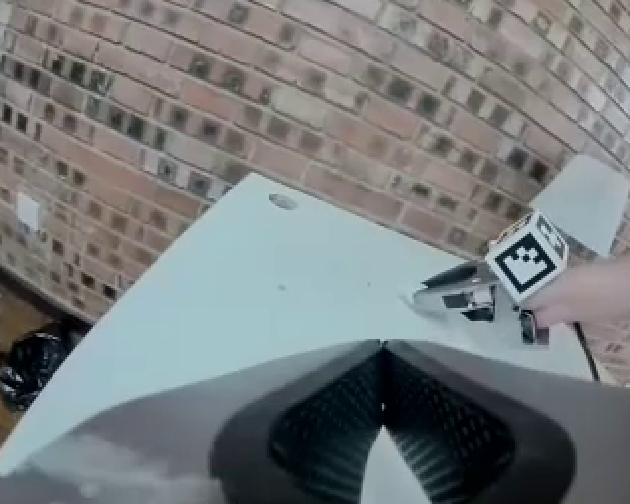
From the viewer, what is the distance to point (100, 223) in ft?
2.40

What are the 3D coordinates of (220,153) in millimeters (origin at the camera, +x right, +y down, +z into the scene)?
(-209, -205, 625)

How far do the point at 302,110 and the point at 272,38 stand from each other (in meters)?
0.16

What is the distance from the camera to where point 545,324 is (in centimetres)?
29.9

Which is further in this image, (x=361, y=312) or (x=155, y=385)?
(x=361, y=312)

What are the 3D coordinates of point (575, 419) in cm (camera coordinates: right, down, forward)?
(5.5, 4.1, 4.9)

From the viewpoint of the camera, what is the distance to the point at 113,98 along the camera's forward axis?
57.9 centimetres

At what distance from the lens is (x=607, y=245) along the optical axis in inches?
18.01

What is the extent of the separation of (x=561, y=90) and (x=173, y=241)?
1015 mm

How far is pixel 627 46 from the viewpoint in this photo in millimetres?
389

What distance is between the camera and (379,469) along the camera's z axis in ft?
0.70

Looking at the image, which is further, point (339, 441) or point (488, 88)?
point (488, 88)

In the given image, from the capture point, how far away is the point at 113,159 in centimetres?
64.8

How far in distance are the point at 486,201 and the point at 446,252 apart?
0.16 meters

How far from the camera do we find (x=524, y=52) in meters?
0.45

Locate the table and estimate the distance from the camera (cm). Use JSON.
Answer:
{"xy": [266, 290], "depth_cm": 35.0}

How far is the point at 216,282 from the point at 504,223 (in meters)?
0.67

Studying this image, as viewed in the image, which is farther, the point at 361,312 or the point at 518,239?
the point at 361,312
